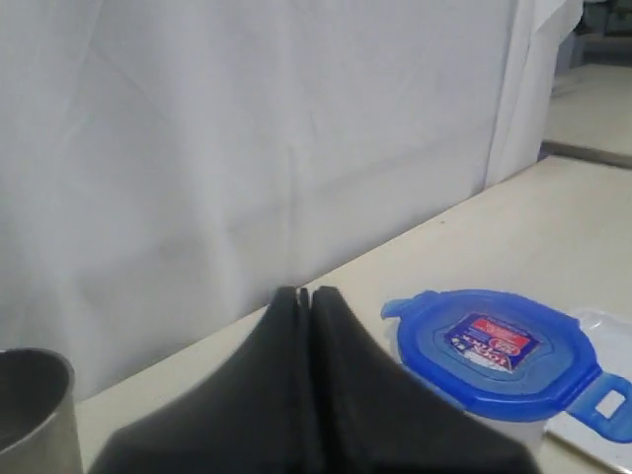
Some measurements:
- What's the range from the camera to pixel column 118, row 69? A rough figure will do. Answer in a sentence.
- In this image, the depth of pixel column 118, row 69 is roughly 406 mm.
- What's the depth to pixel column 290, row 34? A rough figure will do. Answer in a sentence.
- The photo places pixel column 290, row 34 at a depth of 522 mm.
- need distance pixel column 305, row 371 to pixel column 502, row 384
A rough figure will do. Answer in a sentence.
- The vector from pixel column 305, row 371 to pixel column 502, row 384 has a length of 148 mm.
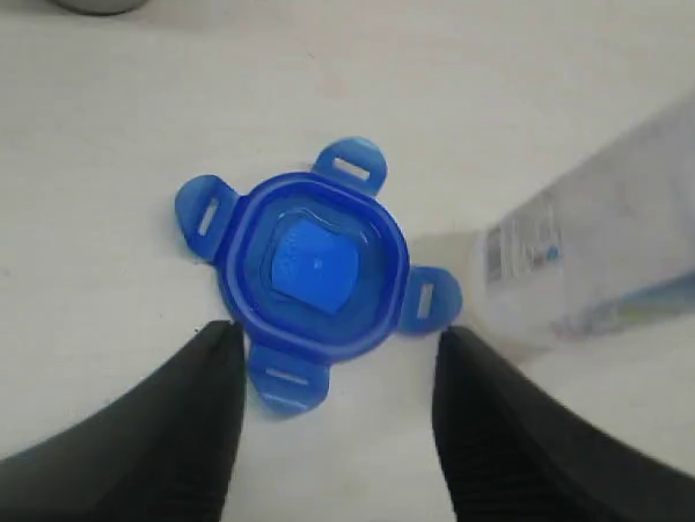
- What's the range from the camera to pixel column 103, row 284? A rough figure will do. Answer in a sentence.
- In this image, the depth of pixel column 103, row 284 is roughly 222 mm.
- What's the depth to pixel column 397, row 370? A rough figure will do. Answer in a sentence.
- The photo places pixel column 397, row 370 at a depth of 250 mm.
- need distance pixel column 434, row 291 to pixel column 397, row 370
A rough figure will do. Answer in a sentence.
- The vector from pixel column 434, row 291 to pixel column 397, row 370 has a length of 42 mm.
